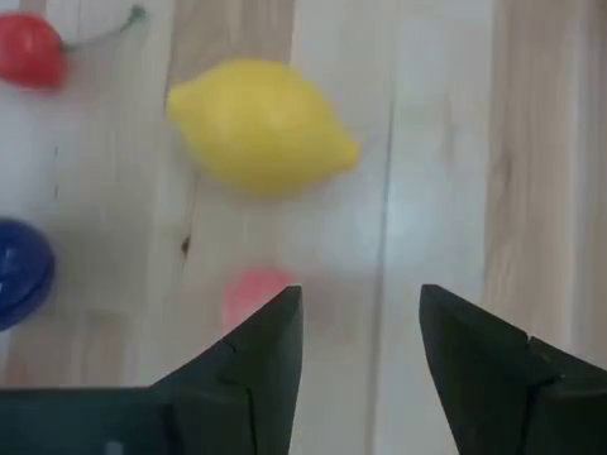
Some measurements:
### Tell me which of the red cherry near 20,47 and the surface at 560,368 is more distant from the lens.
the red cherry near 20,47

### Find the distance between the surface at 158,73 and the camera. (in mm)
157 millimeters

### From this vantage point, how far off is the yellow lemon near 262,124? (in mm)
122 millimeters

